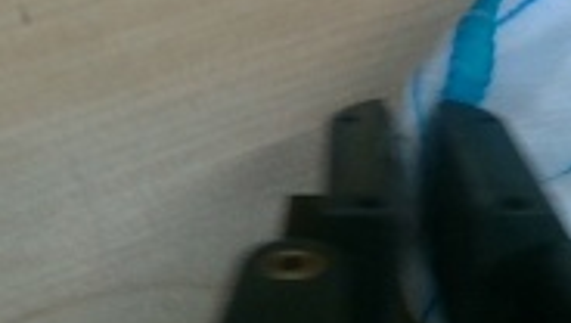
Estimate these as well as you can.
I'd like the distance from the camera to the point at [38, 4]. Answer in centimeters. Close to 13.9 centimeters.
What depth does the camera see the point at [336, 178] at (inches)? 3.3 inches, roughly.
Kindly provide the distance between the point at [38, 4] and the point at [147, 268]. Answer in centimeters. I get 6.0 centimeters.
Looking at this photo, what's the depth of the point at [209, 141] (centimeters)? Looks like 12.7 centimeters.
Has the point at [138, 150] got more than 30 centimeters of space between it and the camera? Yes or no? No
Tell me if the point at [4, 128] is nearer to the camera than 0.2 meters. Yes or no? Yes
